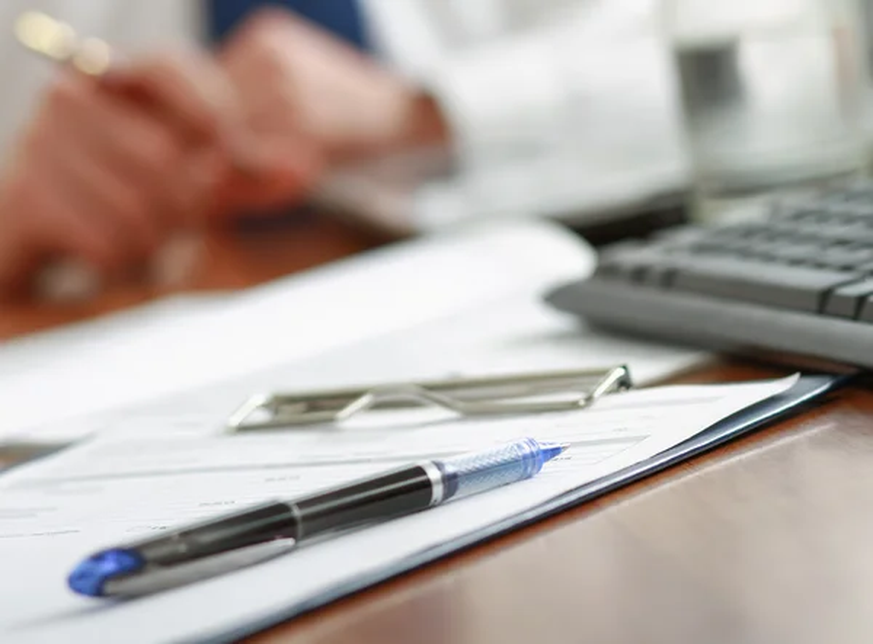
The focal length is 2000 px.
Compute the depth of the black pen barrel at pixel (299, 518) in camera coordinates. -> ~51.2 centimetres.
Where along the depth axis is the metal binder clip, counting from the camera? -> ~63.4 centimetres.
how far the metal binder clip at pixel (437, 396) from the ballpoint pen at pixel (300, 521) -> ~12.9 centimetres.
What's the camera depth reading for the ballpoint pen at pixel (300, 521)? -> ~51.2 centimetres.
